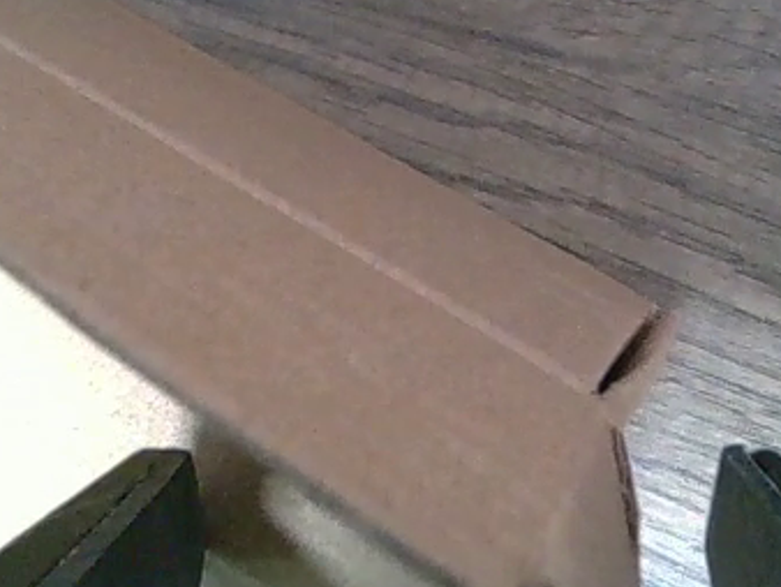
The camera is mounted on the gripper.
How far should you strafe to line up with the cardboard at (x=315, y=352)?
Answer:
0.015m left
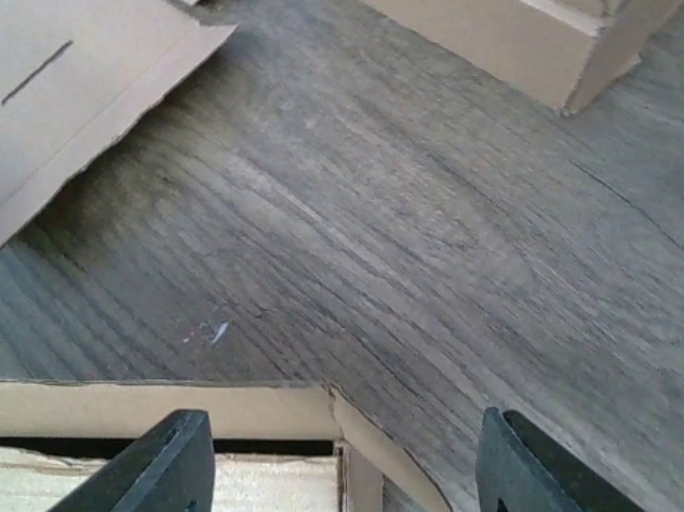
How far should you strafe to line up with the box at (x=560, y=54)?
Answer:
0.102m right
